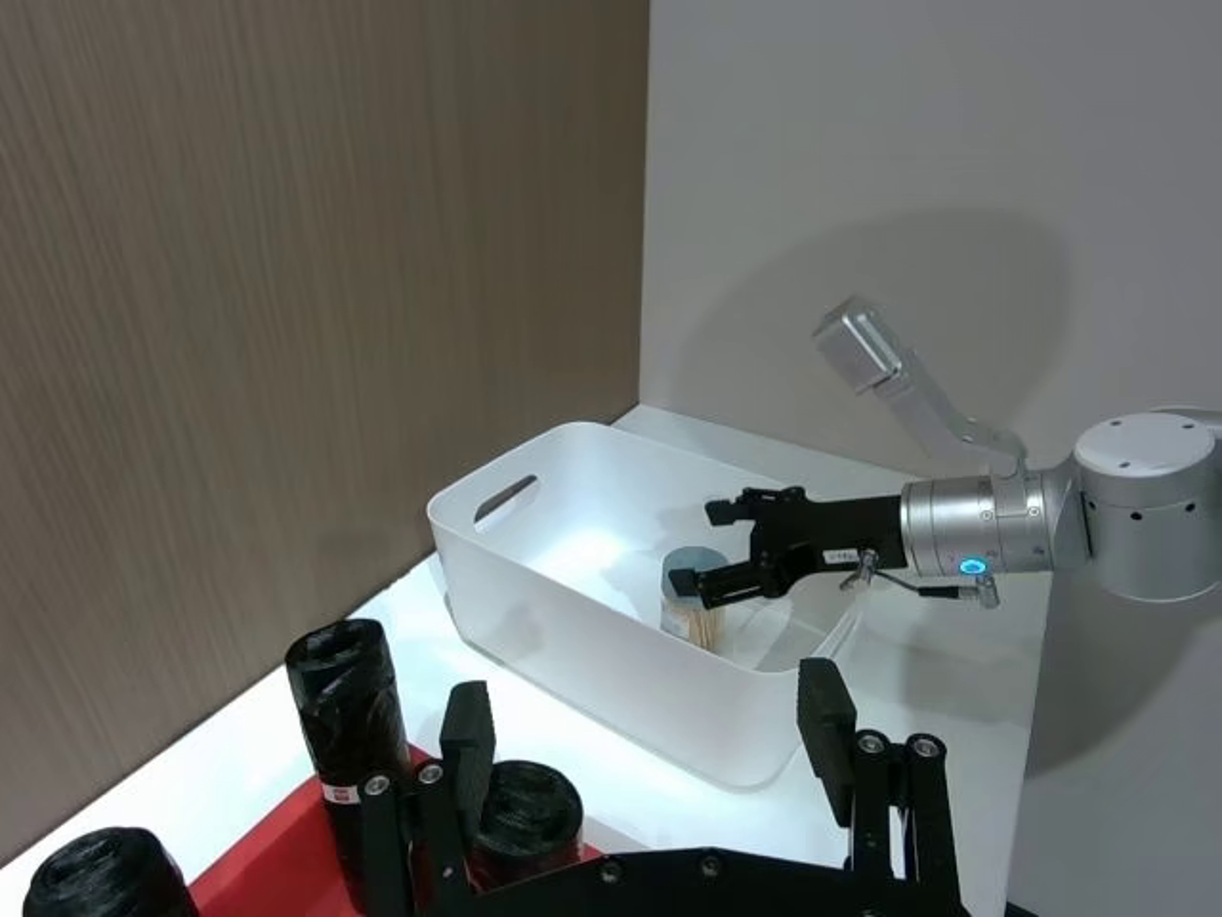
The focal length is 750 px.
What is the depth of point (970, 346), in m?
0.736
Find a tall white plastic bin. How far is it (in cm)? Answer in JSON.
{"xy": [613, 491], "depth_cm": 68.5}
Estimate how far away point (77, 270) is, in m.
0.387
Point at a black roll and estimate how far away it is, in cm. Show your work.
Position in the image: (340, 669)
Opposite edges: (317, 775), (407, 752)
Size in the image = √((407 - 317)² + (775 - 752)²) = 93 px
Real size ≈ 4.6 cm
Distance = focal length × real size / size in the image = 750 × 4.6 / 93 = 37.1 cm
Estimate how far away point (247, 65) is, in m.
0.435
